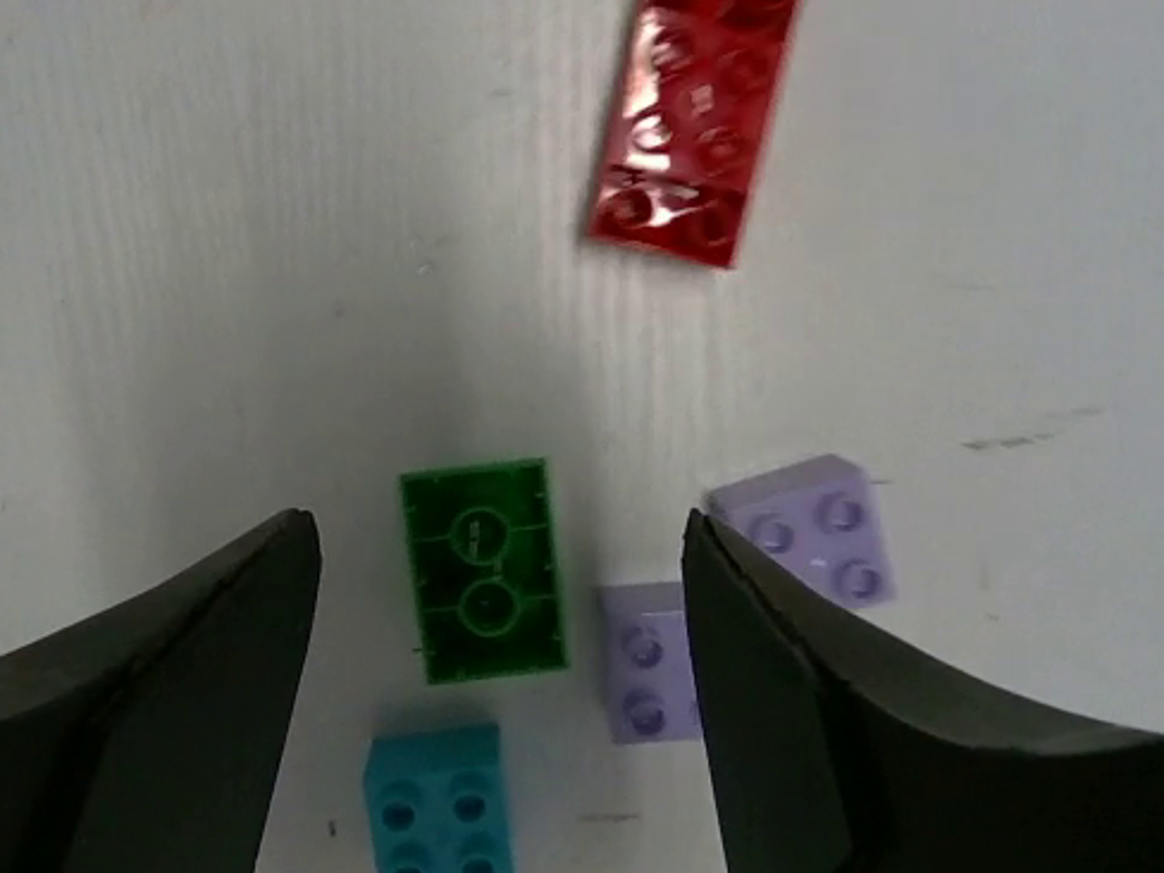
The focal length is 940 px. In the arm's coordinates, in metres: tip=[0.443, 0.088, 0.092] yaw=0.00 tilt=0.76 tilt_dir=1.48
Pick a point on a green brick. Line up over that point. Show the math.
Green brick: pixel (475, 523)
Going straight down, the gripper lands at: (486, 473)
Offset right in the picture: about -0.002 m
Offset up in the picture: about -0.011 m
Picture right, in the arm's axes = (cos(yaw), sin(yaw)) = (cos(0.00), sin(0.00)) = (1.000, 0.000)
Picture up, in the arm's axes = (-sin(yaw), cos(yaw)) = (0.000, 1.000)
Move = offset right * picture right + offset up * picture up = -0.002 * (1.000, 0.000) + (-0.011) * (0.000, 1.000) = (-0.002, -0.011) m
Goal = tip + move = (0.443, 0.088) + (-0.002, -0.011) = (0.441, 0.077) m
Length of the move = sqrt((-0.002)^2 + (-0.011)^2) = 0.011 m
Lined up before the move (within 0.02 m)? 0.011 < 0.02, so yes
